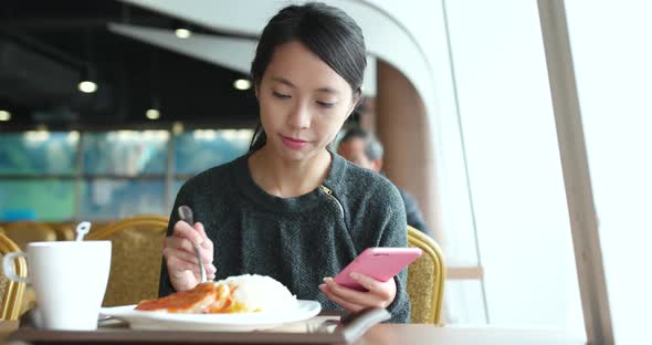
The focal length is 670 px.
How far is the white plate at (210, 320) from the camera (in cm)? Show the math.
Edge pixels: (101, 315), (321, 308)
True span parallel to the image plane ≈ 25.2 cm
Apparent span = sqrt((321 - 101)^2 + (315 - 308)^2) = 220 px
Depth = focal length * true span / apparent span = 670 * 25.2 / 220 = 76.7 cm
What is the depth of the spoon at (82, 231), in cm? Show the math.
Edge pixels: (86, 221), (76, 241)
True span parallel to the image plane ≈ 2.8 cm
Apparent span = sqrt((86 - 76)^2 + (241 - 221)^2) = 22 px
Depth = focal length * true span / apparent span = 670 * 2.8 / 22 = 85.3 cm
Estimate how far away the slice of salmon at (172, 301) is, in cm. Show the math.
Edge pixels: (135, 309), (217, 284)
True span parallel to the image plane ≈ 10.6 cm
Apparent span = sqrt((217 - 135)^2 + (309 - 284)^2) = 86 px
Depth = focal length * true span / apparent span = 670 * 10.6 / 86 = 82.6 cm
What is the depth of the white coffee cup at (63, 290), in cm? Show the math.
Edge pixels: (2, 267), (110, 267)
True span parallel to the image plane ≈ 11.9 cm
Apparent span = 110 - 2 = 108 px
Depth = focal length * true span / apparent span = 670 * 11.9 / 108 = 73.8 cm
